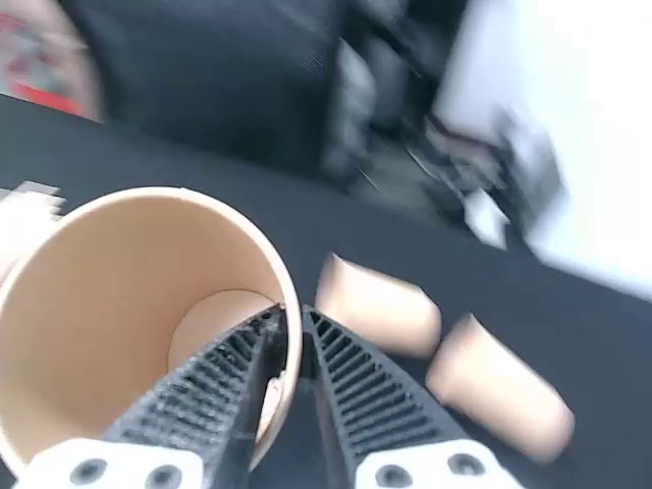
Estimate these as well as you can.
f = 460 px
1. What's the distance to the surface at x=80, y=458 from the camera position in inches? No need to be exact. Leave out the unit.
3
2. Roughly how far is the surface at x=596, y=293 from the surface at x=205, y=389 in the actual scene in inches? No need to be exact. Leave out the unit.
20
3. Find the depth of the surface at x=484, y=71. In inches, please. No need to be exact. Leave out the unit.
58
